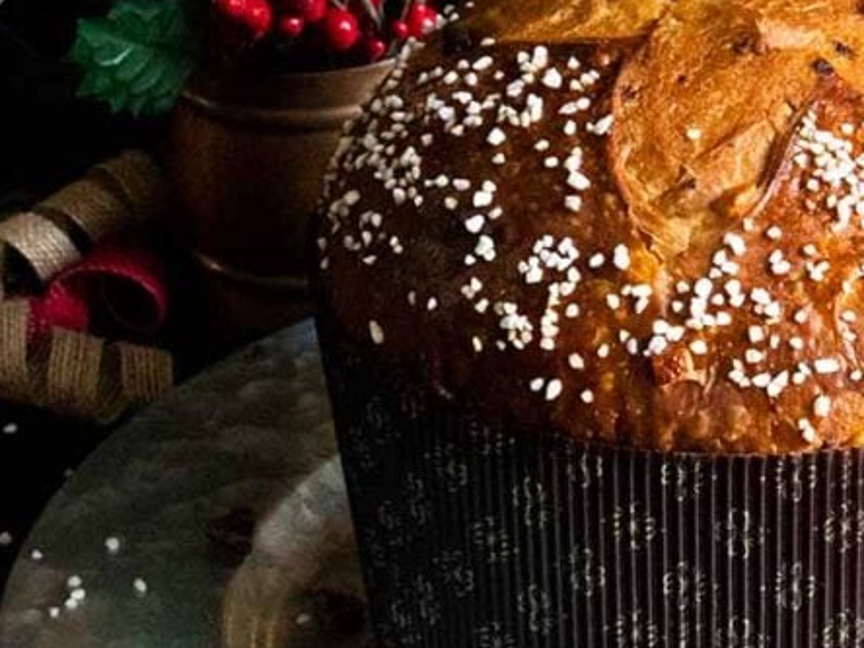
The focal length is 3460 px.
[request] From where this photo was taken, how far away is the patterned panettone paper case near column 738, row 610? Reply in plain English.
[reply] The distance between the lens and the patterned panettone paper case near column 738, row 610 is 0.771 metres.
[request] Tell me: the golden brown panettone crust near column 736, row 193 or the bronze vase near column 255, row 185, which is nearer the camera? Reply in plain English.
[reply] Comparing the golden brown panettone crust near column 736, row 193 and the bronze vase near column 255, row 185, the smaller distance from the camera belongs to the golden brown panettone crust.
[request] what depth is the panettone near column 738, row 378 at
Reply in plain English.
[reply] The estimated depth of the panettone near column 738, row 378 from the camera is 0.748 metres.
